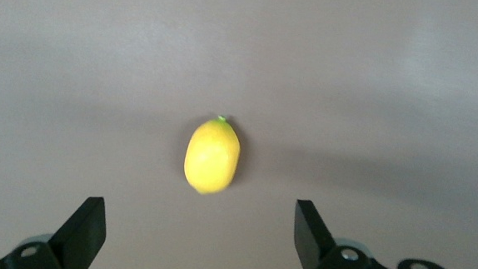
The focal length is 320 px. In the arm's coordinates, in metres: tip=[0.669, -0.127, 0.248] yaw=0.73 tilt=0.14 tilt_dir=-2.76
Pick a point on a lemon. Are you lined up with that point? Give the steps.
Lemon: pixel (213, 150)
Where the gripper would land: (236, 141)
Error right in the picture ≈ -0.022 m
Error up in the picture ≈ -0.007 m
Picture right, in the arm's axes = (cos(yaw), sin(yaw)) = (cos(0.73), sin(0.73)) = (0.745, 0.667)
Picture up, in the arm's axes = (-sin(yaw), cos(yaw)) = (-0.667, 0.745)
Move = error right · picture right + error up · picture up = -0.022 · (0.745, 0.667) + (-0.007) · (-0.667, 0.745) = (-0.012, -0.020) m
New position = tip + move = (0.669, -0.127) + (-0.012, -0.020) = (0.657, -0.147) m
Distance to move = √((-0.012)² + (-0.020)²) = 0.023 m
Lined up (within 0.02 m)? 0.023 ≥ 0.02, so no
